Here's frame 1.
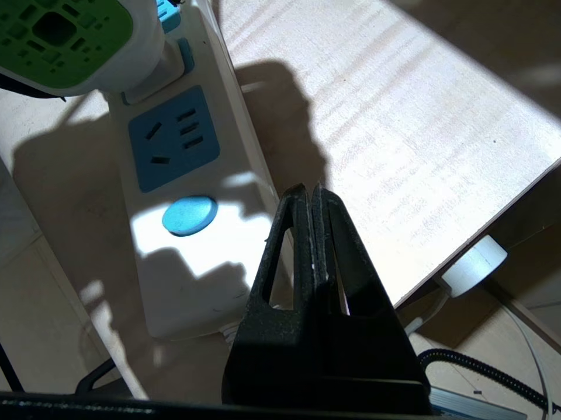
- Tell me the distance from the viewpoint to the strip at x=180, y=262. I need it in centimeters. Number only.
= 13.1
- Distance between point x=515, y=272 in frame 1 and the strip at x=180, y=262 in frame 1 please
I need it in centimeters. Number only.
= 65.4
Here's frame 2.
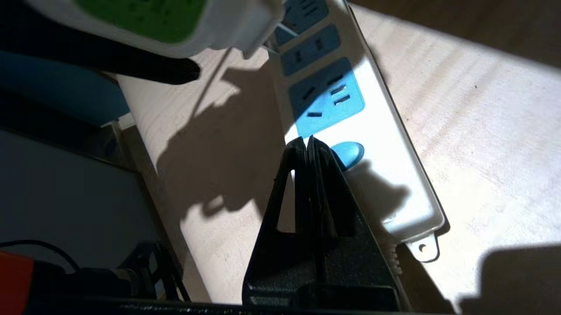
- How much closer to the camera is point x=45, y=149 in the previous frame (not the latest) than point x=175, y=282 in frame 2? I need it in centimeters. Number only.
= 17.9
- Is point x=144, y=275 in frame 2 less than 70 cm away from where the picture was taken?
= Yes
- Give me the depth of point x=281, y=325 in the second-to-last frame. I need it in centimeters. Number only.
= 7.7
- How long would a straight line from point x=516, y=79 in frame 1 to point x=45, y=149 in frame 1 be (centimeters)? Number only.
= 22.3
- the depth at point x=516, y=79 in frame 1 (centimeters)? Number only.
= 14.7
